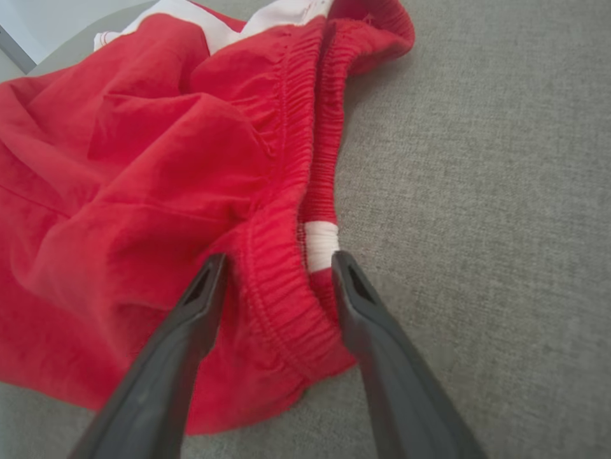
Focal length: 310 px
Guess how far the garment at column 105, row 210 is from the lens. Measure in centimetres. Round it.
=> 9 cm.
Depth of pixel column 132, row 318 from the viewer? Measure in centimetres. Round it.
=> 10 cm.
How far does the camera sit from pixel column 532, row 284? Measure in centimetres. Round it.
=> 10 cm.
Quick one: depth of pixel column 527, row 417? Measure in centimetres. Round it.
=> 8 cm.
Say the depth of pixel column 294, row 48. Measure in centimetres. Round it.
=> 13 cm.
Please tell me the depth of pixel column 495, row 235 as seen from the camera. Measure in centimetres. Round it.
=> 11 cm.
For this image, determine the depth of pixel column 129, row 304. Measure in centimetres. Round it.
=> 9 cm.
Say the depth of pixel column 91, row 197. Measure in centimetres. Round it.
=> 11 cm.
